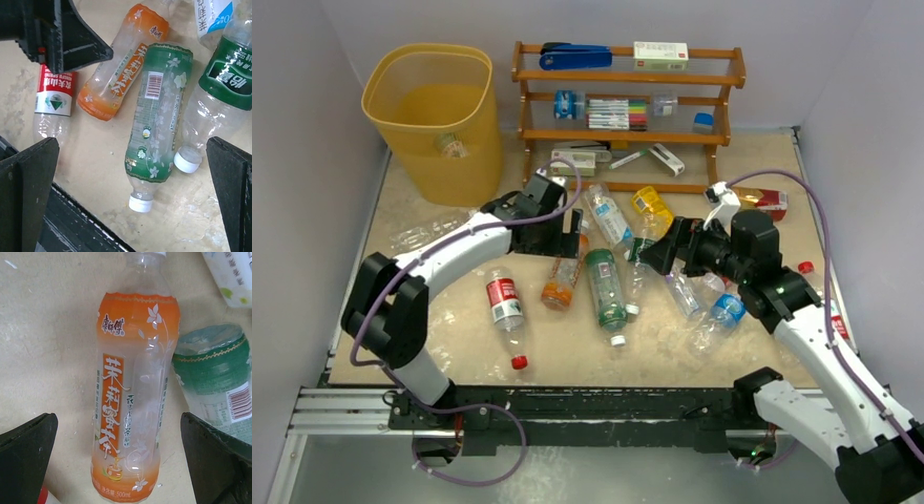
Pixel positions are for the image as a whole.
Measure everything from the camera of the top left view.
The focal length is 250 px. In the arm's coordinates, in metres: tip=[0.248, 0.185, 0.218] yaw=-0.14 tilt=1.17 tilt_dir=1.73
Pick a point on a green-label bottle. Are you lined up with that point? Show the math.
Green-label bottle: at (159, 108)
Where the gripper would land, going straight down: (227, 152)
Error right in the picture: about -0.062 m
Error up in the picture: about 0.052 m
Picture right, in the arm's axes = (cos(yaw), sin(yaw)) = (cos(-0.14), sin(-0.14)) = (0.990, -0.140)
Picture up, in the arm's axes = (-sin(yaw), cos(yaw)) = (0.140, 0.990)
Move = error right * picture right + error up * picture up = -0.062 * (0.990, -0.140) + 0.052 * (0.140, 0.990) = (-0.054, 0.060) m
New position = tip + move = (0.248, 0.185) + (-0.054, 0.060) = (0.194, 0.245) m
Distance to move = sqrt((-0.054)^2 + 0.060^2) = 0.081 m
Lined up (within 0.02 m)? 0.081 >= 0.02, so no
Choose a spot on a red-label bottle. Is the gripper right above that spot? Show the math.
Red-label bottle: at (54, 96)
Where the gripper would land, going straight down: (227, 152)
Error right in the picture: about -0.269 m
Error up in the picture: about 0.100 m
Picture right, in the arm's axes = (cos(yaw), sin(yaw)) = (cos(-0.14), sin(-0.14)) = (0.990, -0.140)
Picture up, in the arm's axes = (-sin(yaw), cos(yaw)) = (0.140, 0.990)
Move = error right * picture right + error up * picture up = -0.269 * (0.990, -0.140) + 0.100 * (0.140, 0.990) = (-0.252, 0.137) m
New position = tip + move = (0.248, 0.185) + (-0.252, 0.137) = (-0.004, 0.322) m
Distance to move = sqrt((-0.252)^2 + 0.137^2) = 0.287 m
Lined up (within 0.02 m)? 0.287 >= 0.02, so no
